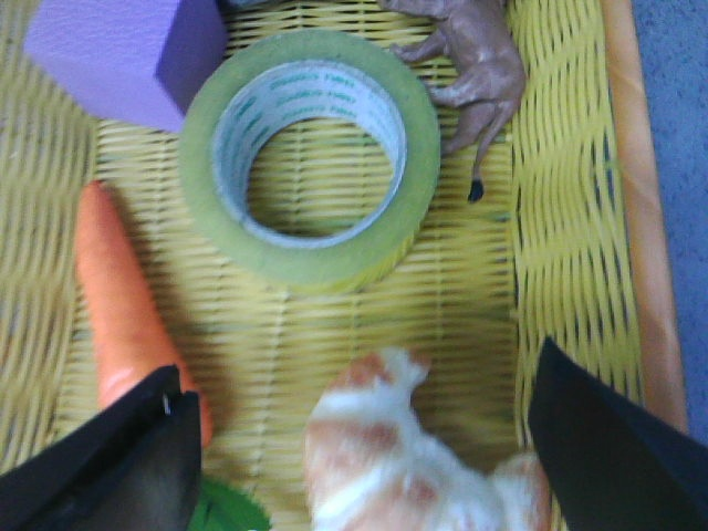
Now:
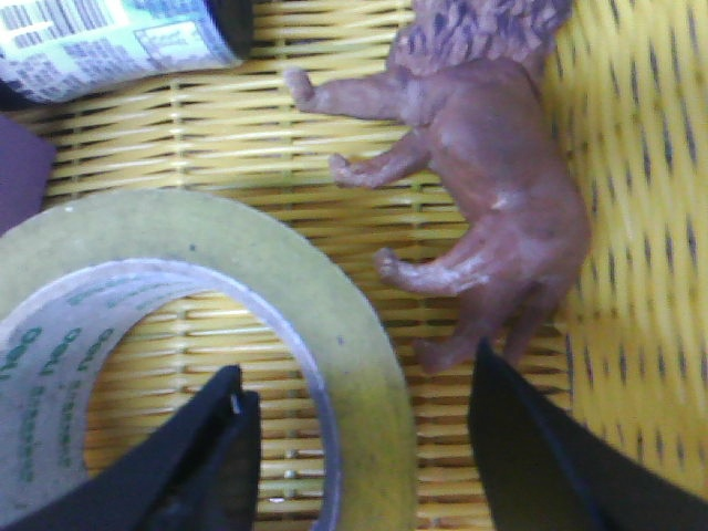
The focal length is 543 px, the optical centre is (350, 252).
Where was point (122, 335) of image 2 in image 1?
[268, 136]
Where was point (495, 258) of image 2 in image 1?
[477, 84]
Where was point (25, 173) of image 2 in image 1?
[218, 42]
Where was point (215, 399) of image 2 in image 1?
on the gripper
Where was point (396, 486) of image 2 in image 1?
[431, 157]
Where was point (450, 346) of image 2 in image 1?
[452, 139]
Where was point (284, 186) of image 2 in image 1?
hidden
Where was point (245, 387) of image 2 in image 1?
on the gripper
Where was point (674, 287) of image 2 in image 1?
[560, 93]
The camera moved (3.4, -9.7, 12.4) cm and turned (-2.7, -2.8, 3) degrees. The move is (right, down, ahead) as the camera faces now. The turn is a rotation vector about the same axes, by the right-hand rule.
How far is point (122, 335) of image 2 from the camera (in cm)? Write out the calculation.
Same point in image 1: (268, 136)
Lens distortion: small
Corrected for the turn = (268, 136) rotated by (2.7, 2.8, -3) degrees = (288, 114)
Shift in y = 114 − 335 = -221 px
Pixels from centre = 114 − 252 = -138 px
Depth = (focal length × move down − pixels from centre × move ahead) / shift = (543 × (-9.7) − (-138) × 12.4) / (-221) = (-5267.1 − (-1711.2)) / (-221) = -3555.9 / (-221) = 16.1 cm
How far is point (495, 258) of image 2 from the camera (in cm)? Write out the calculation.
Same point in image 1: (477, 84)
Lens distortion: small
Corrected for the turn = (477, 84) rotated by (2.7, 2.8, -3) degrees = (498, 46)
Shift in y = 46 − 258 = -212 px
Pixels from centre = 46 − 252 = -206 px
Depth = (focal length × move down − pixels from centre × move ahead) / shift = (543 × (-9.7) − (-206) × 12.4) / (-212) = (-5267.1 − (-2554.4)) / (-212) = -2712.7 / (-212) = 12.8 cm
